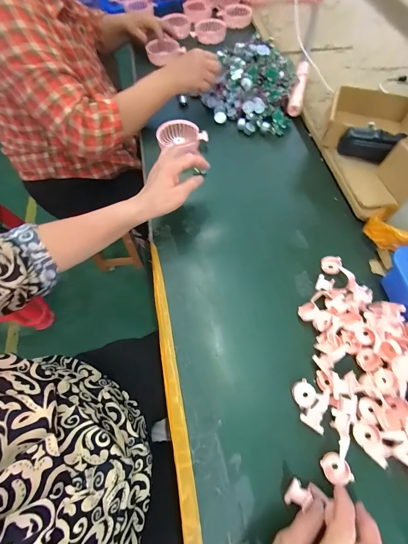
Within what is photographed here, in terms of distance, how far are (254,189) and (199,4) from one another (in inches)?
30.28

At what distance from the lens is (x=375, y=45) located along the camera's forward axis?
67.6cm

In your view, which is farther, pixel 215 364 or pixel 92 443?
pixel 215 364

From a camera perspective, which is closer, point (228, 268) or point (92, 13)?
point (228, 268)

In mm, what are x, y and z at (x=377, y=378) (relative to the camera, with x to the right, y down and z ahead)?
(228, 139, 362)

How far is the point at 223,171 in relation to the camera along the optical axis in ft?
1.87

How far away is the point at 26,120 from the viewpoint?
2.008 feet

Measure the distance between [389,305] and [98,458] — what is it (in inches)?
16.38

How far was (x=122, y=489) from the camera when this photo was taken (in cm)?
33.5

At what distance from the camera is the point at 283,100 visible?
0.62m

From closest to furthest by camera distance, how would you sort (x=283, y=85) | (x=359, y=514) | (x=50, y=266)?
(x=359, y=514) < (x=50, y=266) < (x=283, y=85)

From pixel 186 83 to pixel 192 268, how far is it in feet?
1.37

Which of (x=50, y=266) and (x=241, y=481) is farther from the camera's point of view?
(x=50, y=266)

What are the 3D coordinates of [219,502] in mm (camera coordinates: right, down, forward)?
(18, 271, 320)

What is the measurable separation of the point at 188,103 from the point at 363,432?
2.409ft

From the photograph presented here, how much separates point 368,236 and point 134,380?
509 mm

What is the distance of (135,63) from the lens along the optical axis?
2.764ft

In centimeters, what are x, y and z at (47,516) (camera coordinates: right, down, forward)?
(-13.5, 20.9, 23.0)

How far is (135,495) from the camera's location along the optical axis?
383 millimetres

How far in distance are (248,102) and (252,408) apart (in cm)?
61.9

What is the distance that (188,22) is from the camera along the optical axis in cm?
79.7

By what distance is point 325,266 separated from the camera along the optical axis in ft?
1.46

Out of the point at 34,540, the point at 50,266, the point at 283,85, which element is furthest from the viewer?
the point at 283,85
